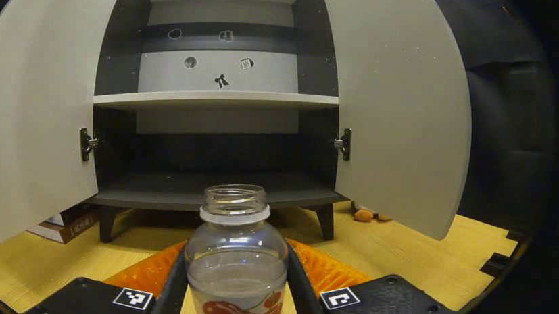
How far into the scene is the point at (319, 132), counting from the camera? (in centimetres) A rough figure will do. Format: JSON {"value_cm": 47}
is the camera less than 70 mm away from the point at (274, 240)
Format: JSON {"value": false}
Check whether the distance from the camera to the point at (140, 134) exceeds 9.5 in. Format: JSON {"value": true}
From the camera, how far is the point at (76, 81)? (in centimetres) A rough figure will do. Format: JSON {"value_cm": 19}
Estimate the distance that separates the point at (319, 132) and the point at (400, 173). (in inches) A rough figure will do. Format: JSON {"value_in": 10}
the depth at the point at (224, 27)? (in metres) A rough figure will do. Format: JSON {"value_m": 0.52}
